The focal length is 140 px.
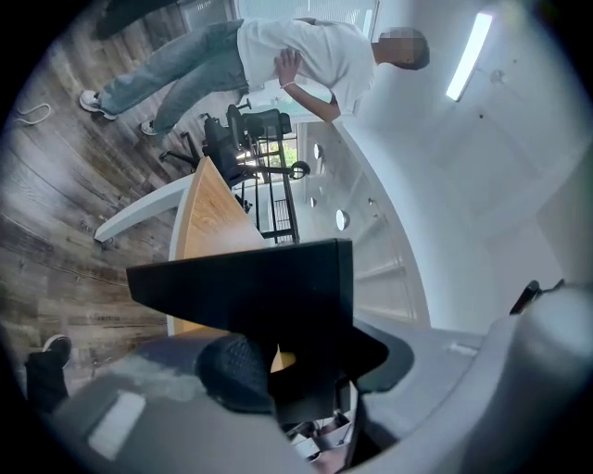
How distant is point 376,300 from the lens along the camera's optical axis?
439.9 cm

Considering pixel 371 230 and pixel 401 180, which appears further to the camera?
pixel 371 230

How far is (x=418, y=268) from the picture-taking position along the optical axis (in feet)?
3.77

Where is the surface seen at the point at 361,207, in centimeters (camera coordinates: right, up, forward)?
(206.8, 105.3, 435.5)

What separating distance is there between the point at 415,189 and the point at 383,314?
424.2cm

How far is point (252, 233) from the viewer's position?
66.7 centimetres

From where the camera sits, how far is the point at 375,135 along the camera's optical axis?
201.3 centimetres

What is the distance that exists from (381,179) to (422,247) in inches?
37.98

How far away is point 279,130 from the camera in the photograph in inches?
71.00

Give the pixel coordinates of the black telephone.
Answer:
(259, 281)

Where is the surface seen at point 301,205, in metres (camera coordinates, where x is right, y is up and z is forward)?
(0.112, 1.661, 6.606)

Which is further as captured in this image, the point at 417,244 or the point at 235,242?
the point at 417,244

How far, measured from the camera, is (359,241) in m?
4.99

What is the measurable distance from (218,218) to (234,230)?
111 millimetres

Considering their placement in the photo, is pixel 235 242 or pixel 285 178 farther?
pixel 285 178

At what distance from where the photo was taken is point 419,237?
1253 mm

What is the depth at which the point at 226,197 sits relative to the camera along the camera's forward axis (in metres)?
0.42

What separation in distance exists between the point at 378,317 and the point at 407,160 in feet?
15.57
